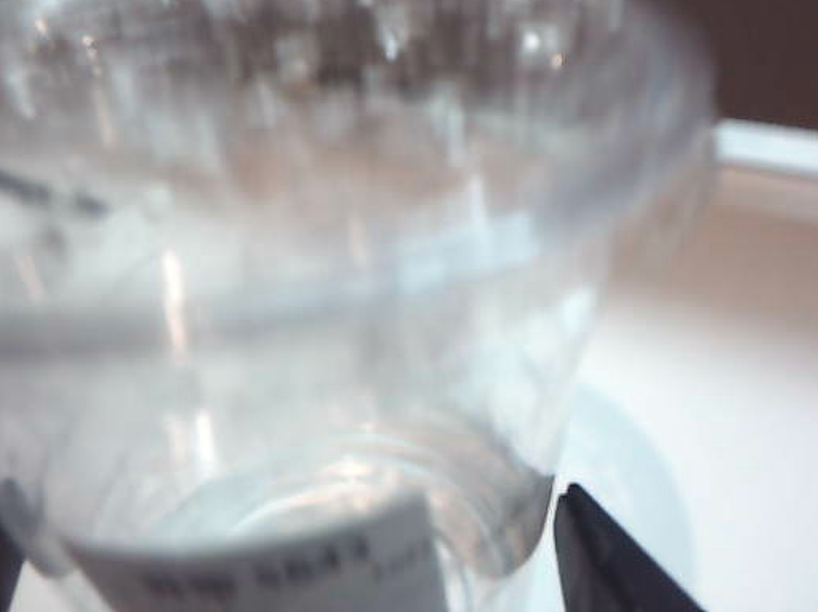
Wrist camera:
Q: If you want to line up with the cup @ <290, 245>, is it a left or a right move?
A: Left
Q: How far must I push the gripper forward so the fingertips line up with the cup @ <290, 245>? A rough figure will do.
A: Roughly 0.16 metres
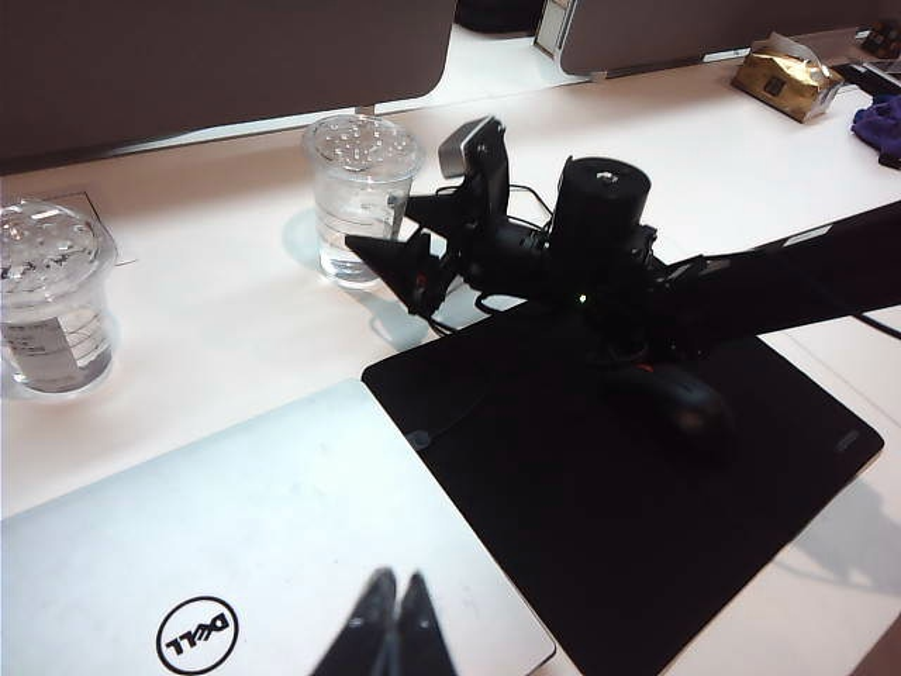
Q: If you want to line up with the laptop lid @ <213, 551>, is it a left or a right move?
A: Left
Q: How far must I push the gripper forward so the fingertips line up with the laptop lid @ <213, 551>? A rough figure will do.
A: Roughly 0.20 metres
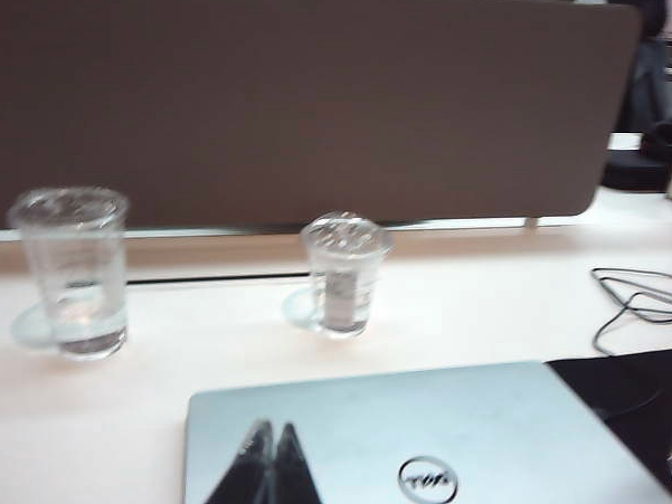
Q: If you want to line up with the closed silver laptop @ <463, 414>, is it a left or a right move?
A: Right
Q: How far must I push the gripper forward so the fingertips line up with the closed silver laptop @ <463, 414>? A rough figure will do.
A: Roughly 0.23 metres
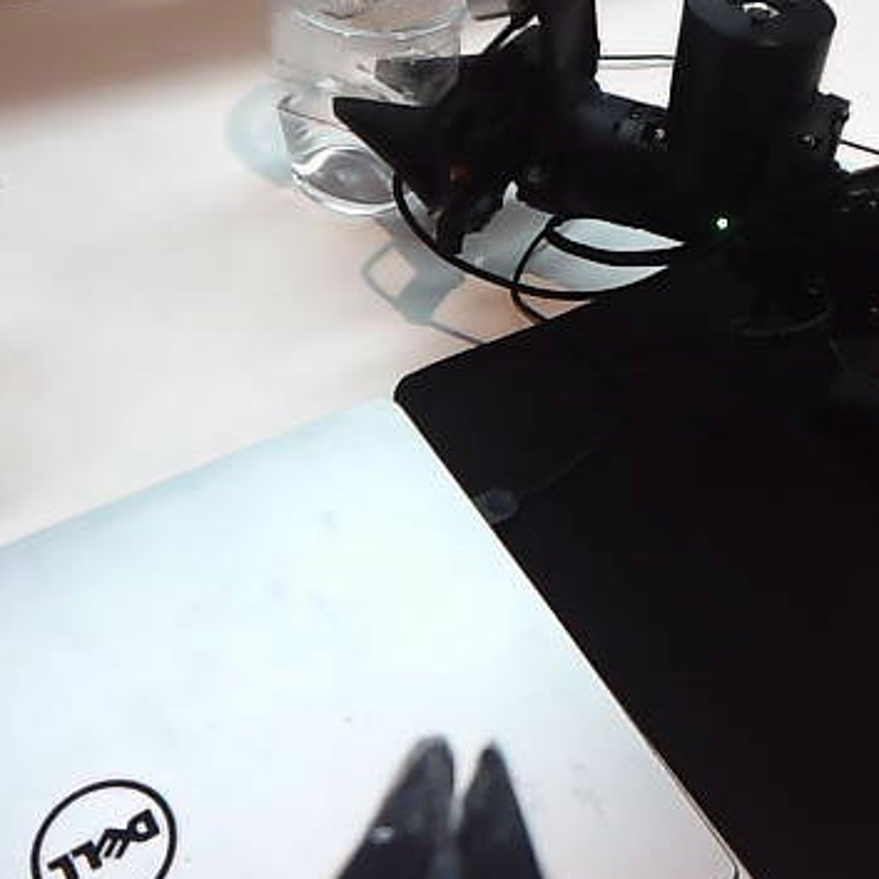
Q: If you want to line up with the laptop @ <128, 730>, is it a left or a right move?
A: Left
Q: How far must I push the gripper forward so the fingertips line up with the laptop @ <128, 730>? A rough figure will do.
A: Roughly 0.19 metres
